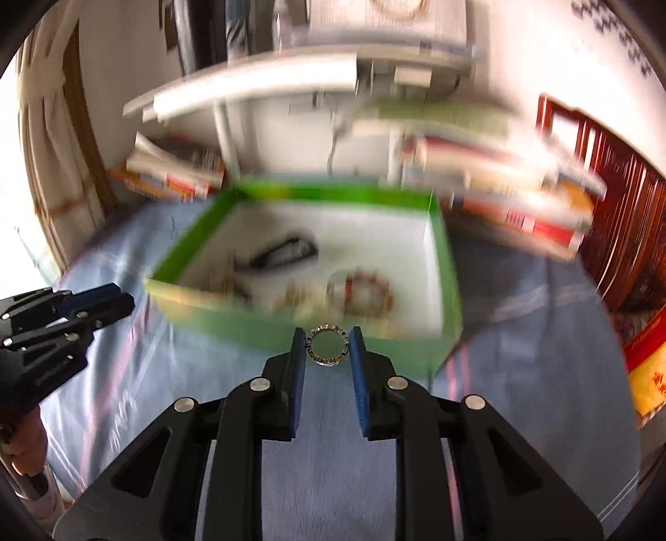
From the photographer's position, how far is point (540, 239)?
11.16 inches

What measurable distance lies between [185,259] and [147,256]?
0.535ft

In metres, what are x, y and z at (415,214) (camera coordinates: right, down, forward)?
(0.111, -0.073, 0.312)

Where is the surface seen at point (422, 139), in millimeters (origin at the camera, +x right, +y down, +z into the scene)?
(109, -154, 257)

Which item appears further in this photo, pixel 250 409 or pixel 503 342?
pixel 503 342

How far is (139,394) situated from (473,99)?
0.71 m

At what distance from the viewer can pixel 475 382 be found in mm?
186

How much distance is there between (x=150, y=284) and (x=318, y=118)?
1.469ft

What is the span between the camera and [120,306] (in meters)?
0.14

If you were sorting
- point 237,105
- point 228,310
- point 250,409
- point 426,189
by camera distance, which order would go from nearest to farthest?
point 250,409, point 228,310, point 426,189, point 237,105

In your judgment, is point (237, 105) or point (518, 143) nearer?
point (518, 143)

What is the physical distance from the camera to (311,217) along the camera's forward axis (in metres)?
0.35

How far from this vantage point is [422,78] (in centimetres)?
19.2

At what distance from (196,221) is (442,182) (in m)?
0.30

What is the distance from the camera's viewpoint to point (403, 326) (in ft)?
0.79

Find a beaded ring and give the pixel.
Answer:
[327, 346]

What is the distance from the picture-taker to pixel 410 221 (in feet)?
1.05

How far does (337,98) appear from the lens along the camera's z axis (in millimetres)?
426
